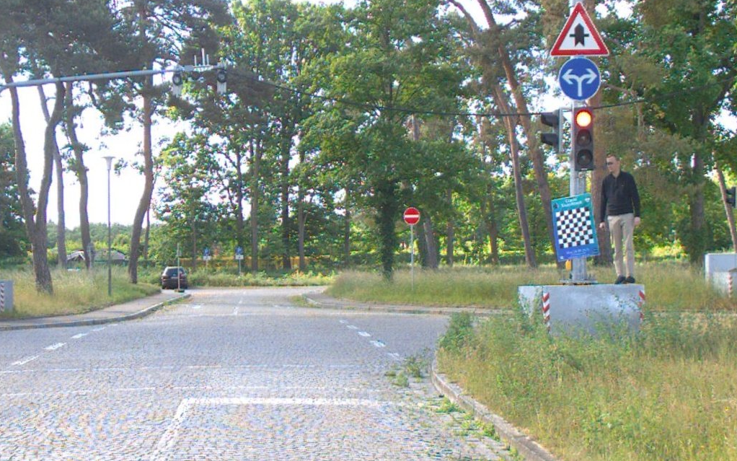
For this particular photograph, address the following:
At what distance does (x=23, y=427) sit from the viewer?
36.7 feet

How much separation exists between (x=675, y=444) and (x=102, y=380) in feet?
30.4

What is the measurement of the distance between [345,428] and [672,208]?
38.4 metres

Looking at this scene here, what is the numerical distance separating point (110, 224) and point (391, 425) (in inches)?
1394

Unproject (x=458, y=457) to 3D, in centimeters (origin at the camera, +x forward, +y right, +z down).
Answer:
(976, 75, 180)

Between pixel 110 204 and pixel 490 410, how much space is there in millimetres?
35184

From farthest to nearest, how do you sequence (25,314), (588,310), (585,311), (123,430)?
(25,314) → (588,310) → (585,311) → (123,430)

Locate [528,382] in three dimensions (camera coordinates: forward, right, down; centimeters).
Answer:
(1218, 164, 150)

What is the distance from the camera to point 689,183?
4683 cm

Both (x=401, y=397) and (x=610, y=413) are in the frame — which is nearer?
(x=610, y=413)

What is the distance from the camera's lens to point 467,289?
39993 mm

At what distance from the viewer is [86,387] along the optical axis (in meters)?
14.7

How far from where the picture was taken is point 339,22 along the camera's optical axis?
46.1 meters

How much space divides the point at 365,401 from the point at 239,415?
1920 mm

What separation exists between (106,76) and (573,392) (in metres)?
28.0

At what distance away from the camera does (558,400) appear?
11.2 metres

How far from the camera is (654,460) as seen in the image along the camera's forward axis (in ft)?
26.1

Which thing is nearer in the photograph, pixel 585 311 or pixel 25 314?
pixel 585 311

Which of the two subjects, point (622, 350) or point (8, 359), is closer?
point (622, 350)

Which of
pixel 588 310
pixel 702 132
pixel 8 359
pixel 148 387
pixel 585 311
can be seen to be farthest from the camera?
pixel 702 132

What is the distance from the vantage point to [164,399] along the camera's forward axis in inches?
521

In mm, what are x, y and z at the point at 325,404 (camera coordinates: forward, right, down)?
(12859, -479, 1833)

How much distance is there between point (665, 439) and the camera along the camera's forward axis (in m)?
8.40
